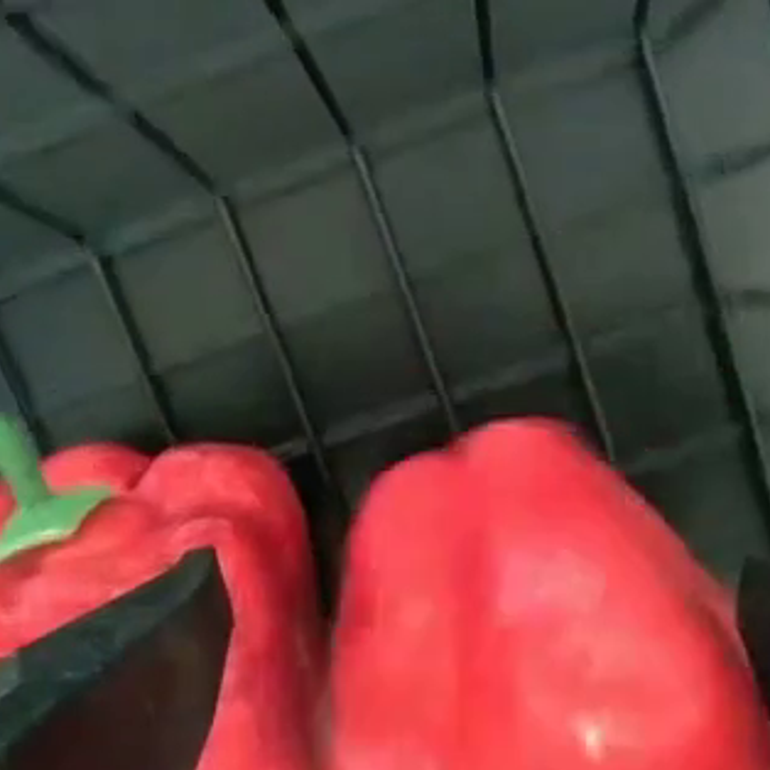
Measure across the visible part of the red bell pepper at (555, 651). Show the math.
Real size ~ 5.5 cm
Endpoints: (334, 651), (744, 651)
Apparent size = 744 - 334 = 410 px
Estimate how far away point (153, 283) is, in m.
0.163
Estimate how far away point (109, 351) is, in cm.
16.7
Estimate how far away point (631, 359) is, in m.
0.161
